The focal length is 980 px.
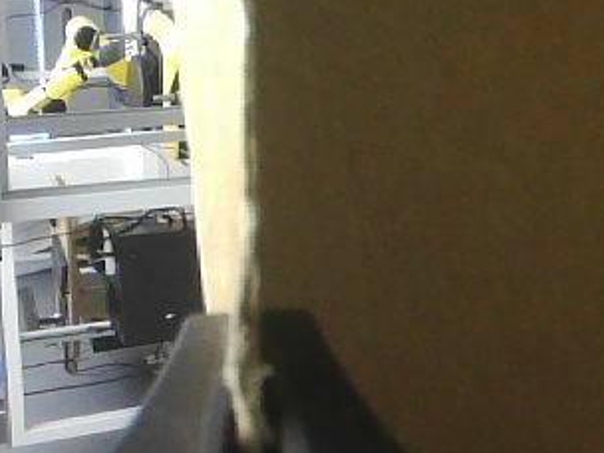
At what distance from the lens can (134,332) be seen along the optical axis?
13.766ft

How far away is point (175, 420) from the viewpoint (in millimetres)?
92

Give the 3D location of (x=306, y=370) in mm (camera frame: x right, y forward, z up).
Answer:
(0, 101, -14)

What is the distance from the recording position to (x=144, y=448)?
0.287ft

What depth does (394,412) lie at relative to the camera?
0.130 meters

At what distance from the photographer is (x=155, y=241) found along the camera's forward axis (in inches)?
162.23

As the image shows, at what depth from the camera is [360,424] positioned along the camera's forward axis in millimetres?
91

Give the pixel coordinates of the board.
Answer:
(569, 94)

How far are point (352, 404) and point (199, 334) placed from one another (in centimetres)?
2.2

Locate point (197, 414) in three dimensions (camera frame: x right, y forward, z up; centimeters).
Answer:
(-1.0, 9.3, -1.7)

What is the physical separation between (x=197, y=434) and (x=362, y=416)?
0.015 metres

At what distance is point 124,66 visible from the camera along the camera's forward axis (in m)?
5.408

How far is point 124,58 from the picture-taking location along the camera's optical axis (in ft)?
17.726
